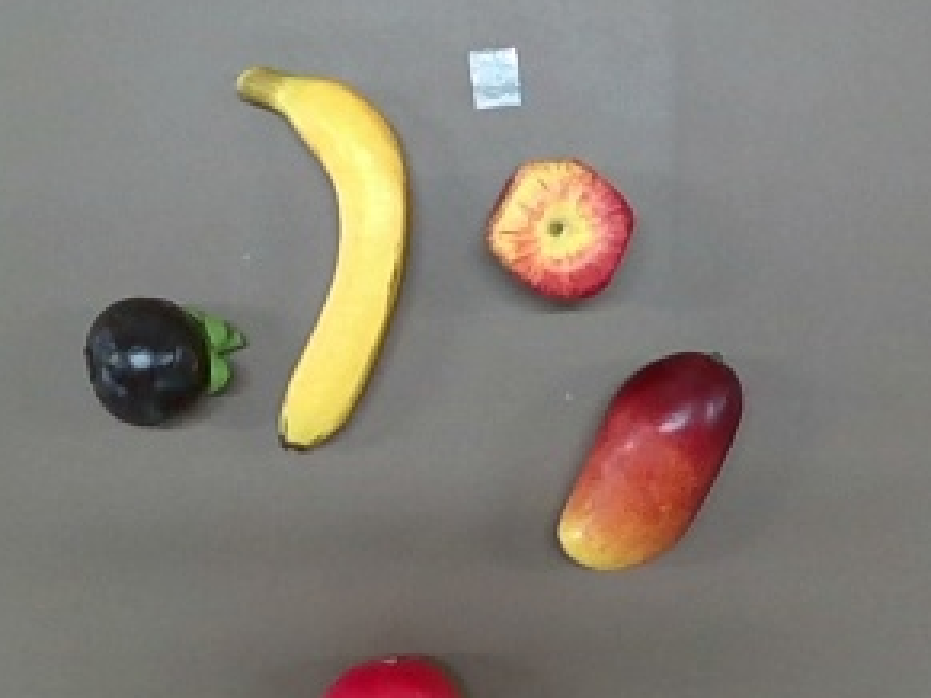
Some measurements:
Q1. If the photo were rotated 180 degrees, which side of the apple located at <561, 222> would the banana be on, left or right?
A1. right

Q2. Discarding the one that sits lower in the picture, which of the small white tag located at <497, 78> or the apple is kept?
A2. the small white tag

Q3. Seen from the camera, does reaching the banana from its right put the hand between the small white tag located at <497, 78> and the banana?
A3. yes

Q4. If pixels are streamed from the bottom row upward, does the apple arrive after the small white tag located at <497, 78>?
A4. no

